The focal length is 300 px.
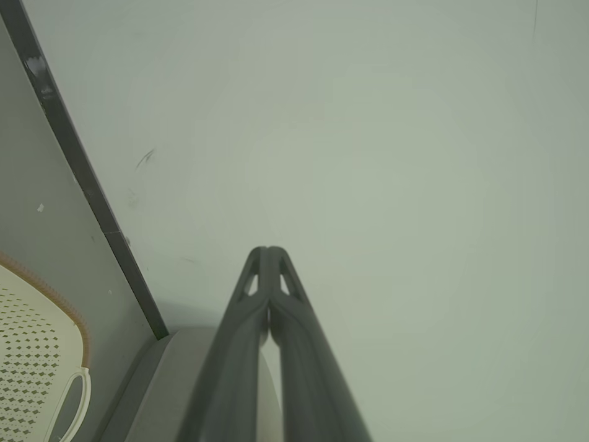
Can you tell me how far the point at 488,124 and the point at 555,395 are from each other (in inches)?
30.85

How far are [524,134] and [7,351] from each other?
84.8cm

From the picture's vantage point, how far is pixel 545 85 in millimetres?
455

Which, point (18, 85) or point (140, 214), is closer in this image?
point (18, 85)

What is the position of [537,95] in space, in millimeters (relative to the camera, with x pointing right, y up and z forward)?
(370, 191, 465)

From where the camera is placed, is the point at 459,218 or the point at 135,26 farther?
the point at 459,218

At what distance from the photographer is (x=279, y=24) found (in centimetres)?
42.9

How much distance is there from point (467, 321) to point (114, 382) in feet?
2.636

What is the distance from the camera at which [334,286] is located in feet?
2.337

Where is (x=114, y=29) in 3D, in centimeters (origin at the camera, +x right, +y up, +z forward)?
(-28.2, 30.2, 43.9)

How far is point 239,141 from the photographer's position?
0.533 metres

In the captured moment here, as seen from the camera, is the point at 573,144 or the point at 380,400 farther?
the point at 380,400

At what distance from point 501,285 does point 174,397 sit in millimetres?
702

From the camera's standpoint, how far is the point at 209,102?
49.8 cm

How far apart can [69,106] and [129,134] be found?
117mm

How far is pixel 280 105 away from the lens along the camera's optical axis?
1.624 ft

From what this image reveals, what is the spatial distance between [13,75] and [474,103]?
74.2 cm

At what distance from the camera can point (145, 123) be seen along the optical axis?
52.4cm

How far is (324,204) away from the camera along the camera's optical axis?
1.962 feet

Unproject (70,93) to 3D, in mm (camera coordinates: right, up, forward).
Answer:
(-398, 228, 497)

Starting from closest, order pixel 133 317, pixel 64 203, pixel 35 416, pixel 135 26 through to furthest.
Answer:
pixel 35 416 < pixel 135 26 < pixel 64 203 < pixel 133 317

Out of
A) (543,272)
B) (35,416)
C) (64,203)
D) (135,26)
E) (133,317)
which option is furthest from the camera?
(133,317)

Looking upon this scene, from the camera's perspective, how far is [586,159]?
1.669ft
